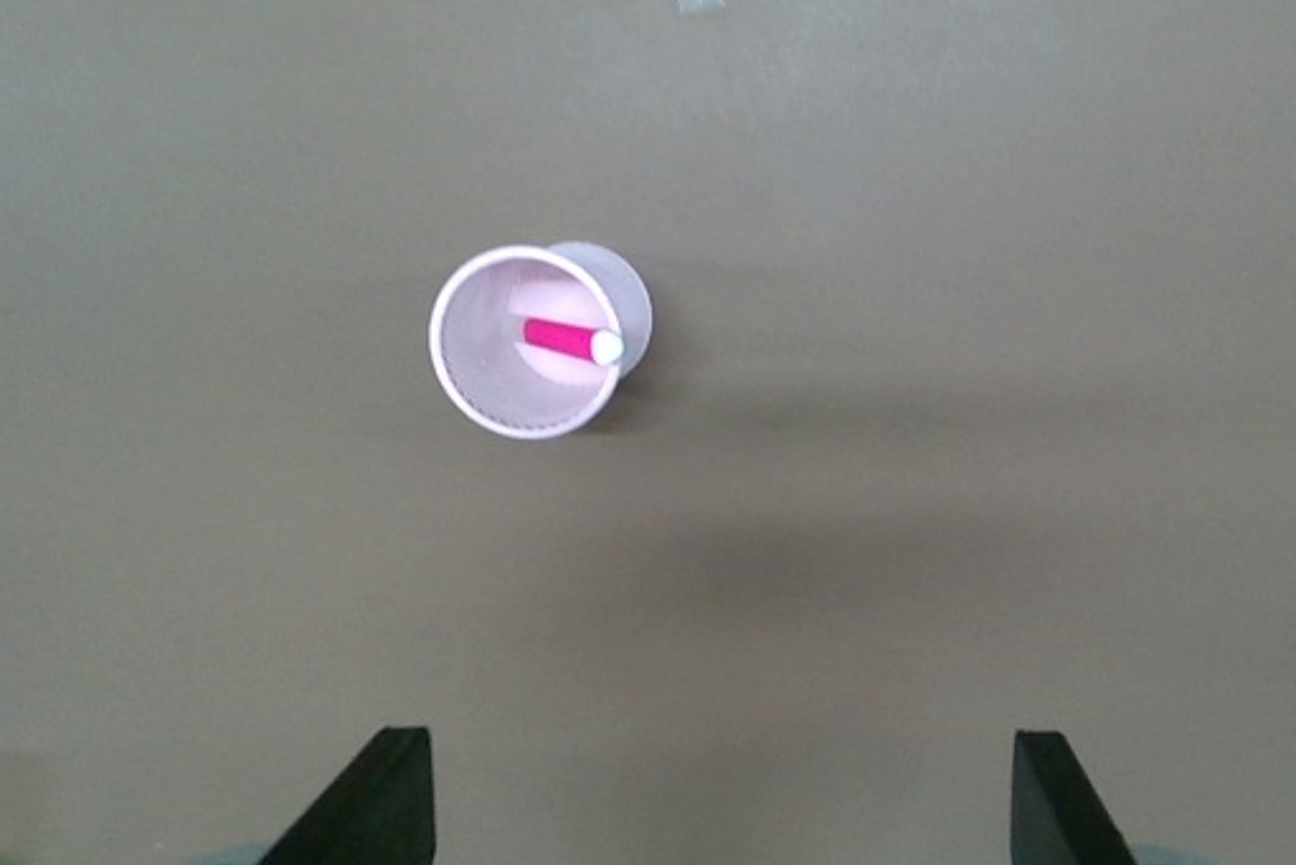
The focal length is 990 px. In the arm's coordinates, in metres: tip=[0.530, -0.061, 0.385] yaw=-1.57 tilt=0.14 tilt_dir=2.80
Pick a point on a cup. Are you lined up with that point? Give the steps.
Cup: at (485, 394)
Where the gripper would land: (803, 338)
Gap right in the image ≈ -0.153 m
Gap up in the image ≈ -0.013 m
Image right, in the arm's axes = (cos(yaw), sin(yaw)) = (cos(-1.57), sin(-1.57)) = (0.001, -1.000)
Image up, in the arm's axes = (-sin(yaw), cos(yaw)) = (1.000, 0.001)
Move = gap right * image right + gap up * image up = -0.153 * (0.001, -1.000) + (-0.013) * (1.000, 0.001) = (-0.013, 0.153) m
Goal = tip + move = (0.530, -0.061) + (-0.013, 0.153) = (0.517, 0.092) m
Distance to move = sqrt((-0.013)^2 + 0.153^2) = 0.154 m
Lined up (within 0.02 m)? 0.154 >= 0.02, so no
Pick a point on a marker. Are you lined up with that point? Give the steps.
Marker: at (569, 341)
Where the gripper would land: (803, 338)
Gap right in the image ≈ -0.112 m
Gap up in the image ≈ 0.012 m
Image right, in the arm's axes = (cos(yaw), sin(yaw)) = (cos(-1.57), sin(-1.57)) = (0.001, -1.000)
Image up, in the arm's axes = (-sin(yaw), cos(yaw)) = (1.000, 0.001)
Move = gap right * image right + gap up * image up = -0.112 * (0.001, -1.000) + 0.012 * (1.000, 0.001) = (0.012, 0.112) m
Goal = tip + move = (0.530, -0.061) + (0.012, 0.112) = (0.542, 0.051) m
Distance to move = sqrt(0.012^2 + 0.112^2) = 0.113 m
Lined up (within 0.02 m)? 0.113 >= 0.02, so no
